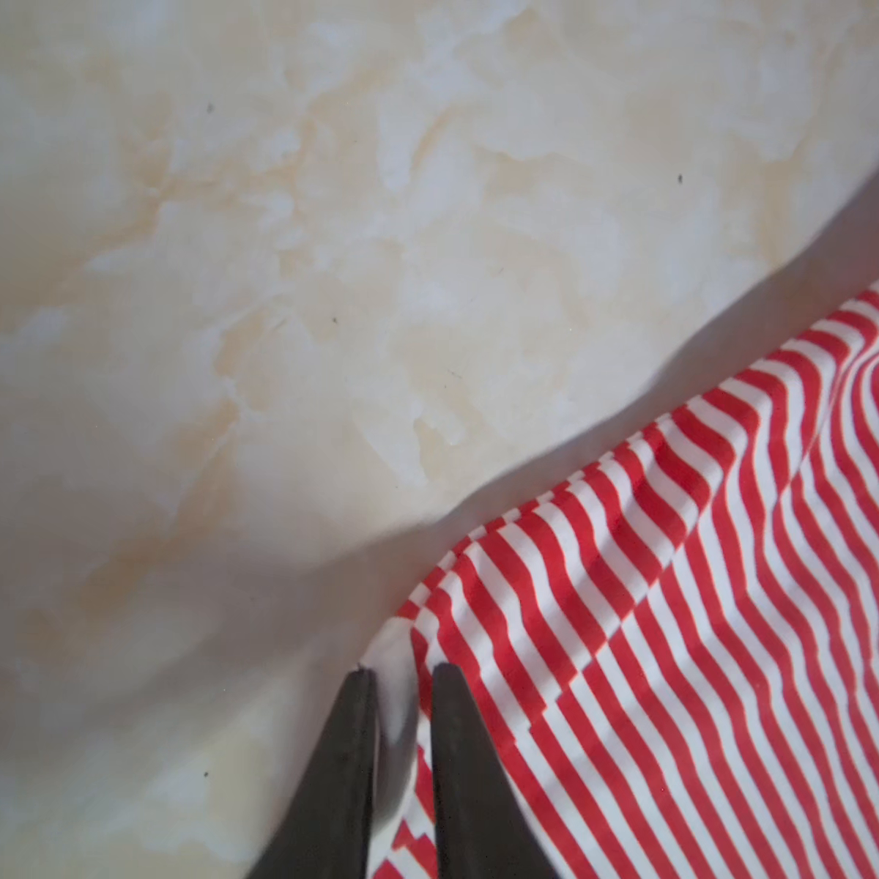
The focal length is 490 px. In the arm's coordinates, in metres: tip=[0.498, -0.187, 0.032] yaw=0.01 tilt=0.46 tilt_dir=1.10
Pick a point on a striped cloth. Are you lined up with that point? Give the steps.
Striped cloth: pixel (764, 639)
Spot straight below the gripper: (391, 708)
Offset right in the picture ≈ 0.109 m
Offset up in the picture ≈ -0.006 m, after correcting for the viewing angle (in raw pixels, the point is above the landing spot)
Picture right, in the arm's axes = (cos(yaw), sin(yaw)) = (cos(0.01), sin(0.01)) = (1.000, 0.010)
Picture up, in the arm's axes = (-sin(yaw), cos(yaw)) = (-0.010, 1.000)
Move = offset right × picture right + offset up × picture up = 0.109 × (1.000, 0.010) + (-0.006) × (-0.010, 1.000) = (0.109, -0.005) m
Target = tip + move = (0.498, -0.187) + (0.109, -0.005) = (0.607, -0.192) m
Distance to move = √(0.109² + (-0.005)²) = 0.109 m
Lined up (within 0.02 m)? 0.109 ≥ 0.02, so no
